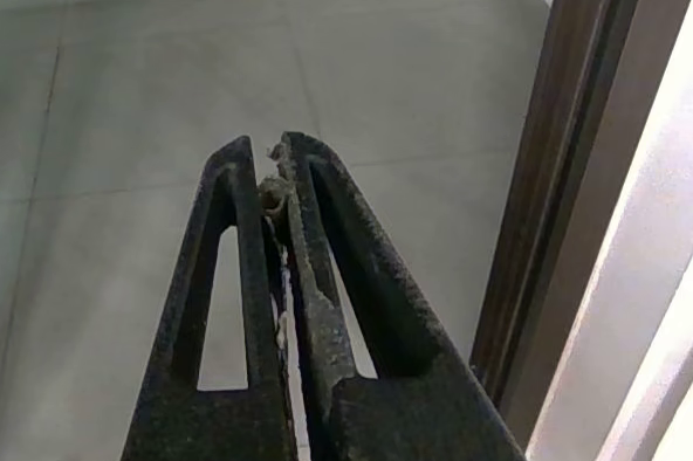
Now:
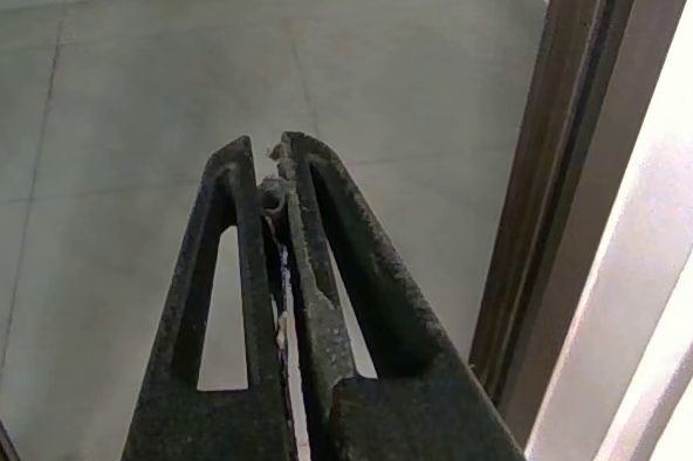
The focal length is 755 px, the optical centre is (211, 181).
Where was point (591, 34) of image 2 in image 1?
[593, 37]
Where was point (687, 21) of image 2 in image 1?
[689, 25]
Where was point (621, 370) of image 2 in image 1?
[621, 373]
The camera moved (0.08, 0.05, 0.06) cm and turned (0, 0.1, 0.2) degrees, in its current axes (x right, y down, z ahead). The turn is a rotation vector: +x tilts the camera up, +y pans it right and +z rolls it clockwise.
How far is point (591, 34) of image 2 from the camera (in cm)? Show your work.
Match in image 1: (593, 37)
Lens distortion: small
Without the rotation = (593, 37) rotated by (0, -0.1, -0.2) degrees = (591, 36)
Parallax in y = 36 - 34 = 2 px, too small to triangulate
Estimated depth ≈ 48.5 cm
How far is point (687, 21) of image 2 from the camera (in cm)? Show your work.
Match in image 1: (689, 25)
Lens distortion: small
Without the rotation = (689, 25) rotated by (0, -0.1, -0.2) degrees = (687, 24)
Parallax in y = 24 - 21 = 3 px, too small to triangulate
Estimated depth ≈ 42.0 cm
